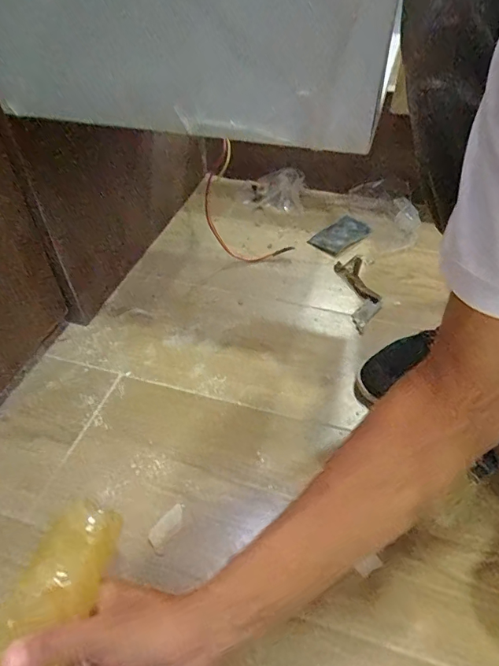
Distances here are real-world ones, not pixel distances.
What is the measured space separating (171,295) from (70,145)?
9.96 inches

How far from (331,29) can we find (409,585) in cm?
47.5

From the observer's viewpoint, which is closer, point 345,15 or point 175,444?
point 345,15

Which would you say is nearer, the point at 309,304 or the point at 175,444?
the point at 175,444

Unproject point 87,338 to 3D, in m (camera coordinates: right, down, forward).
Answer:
(-0.234, 0.009, 0.637)

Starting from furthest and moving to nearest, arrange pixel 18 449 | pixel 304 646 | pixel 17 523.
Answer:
pixel 18 449, pixel 17 523, pixel 304 646

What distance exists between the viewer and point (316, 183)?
35.45 inches

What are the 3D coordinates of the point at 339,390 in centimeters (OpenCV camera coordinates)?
(11.6, 7.3, 56.7)

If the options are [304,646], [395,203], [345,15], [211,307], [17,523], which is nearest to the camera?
[345,15]

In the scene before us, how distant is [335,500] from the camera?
1.058ft

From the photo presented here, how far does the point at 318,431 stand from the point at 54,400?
0.333m

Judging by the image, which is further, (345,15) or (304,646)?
(304,646)

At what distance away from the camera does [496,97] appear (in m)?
0.227

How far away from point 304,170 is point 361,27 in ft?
1.926

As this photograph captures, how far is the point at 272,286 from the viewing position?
2.319ft

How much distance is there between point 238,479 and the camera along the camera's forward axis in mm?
484

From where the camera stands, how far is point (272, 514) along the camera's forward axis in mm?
461

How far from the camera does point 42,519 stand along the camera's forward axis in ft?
1.510

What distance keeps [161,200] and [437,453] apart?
73.4 centimetres

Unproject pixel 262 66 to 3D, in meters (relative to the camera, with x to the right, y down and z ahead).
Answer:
(0.010, -0.211, 0.350)

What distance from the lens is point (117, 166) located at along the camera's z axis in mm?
683

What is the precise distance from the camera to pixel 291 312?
2.197ft

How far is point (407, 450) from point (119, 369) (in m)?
0.400
